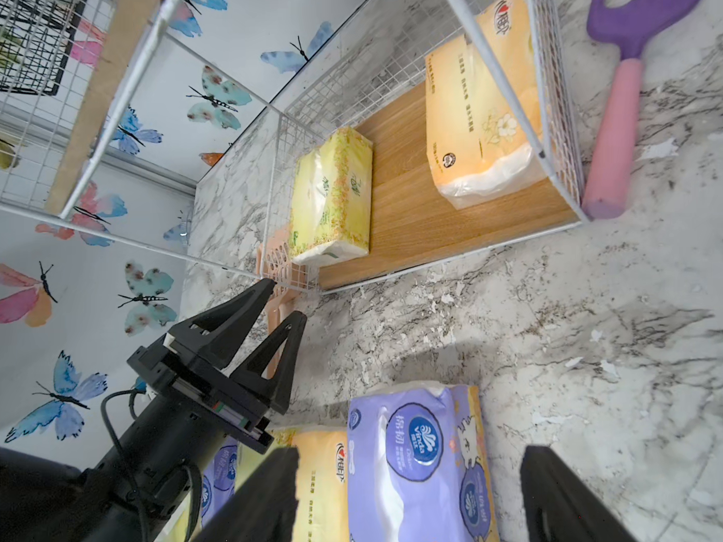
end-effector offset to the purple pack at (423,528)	Right: 0.013 metres, down: 0.142 metres, forward: 0.065 metres.
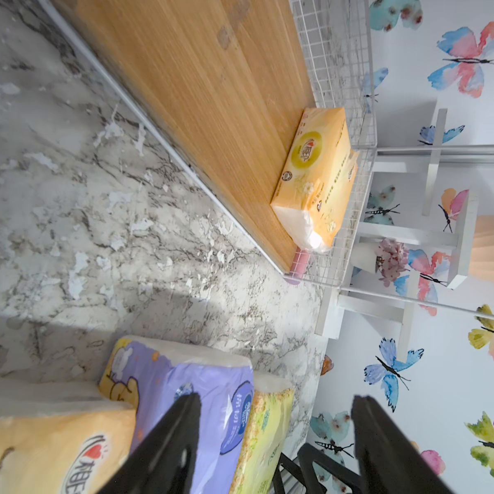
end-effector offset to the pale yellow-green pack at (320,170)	Right: 0.043 metres, up: 0.032 metres, forward: 0.212 metres.
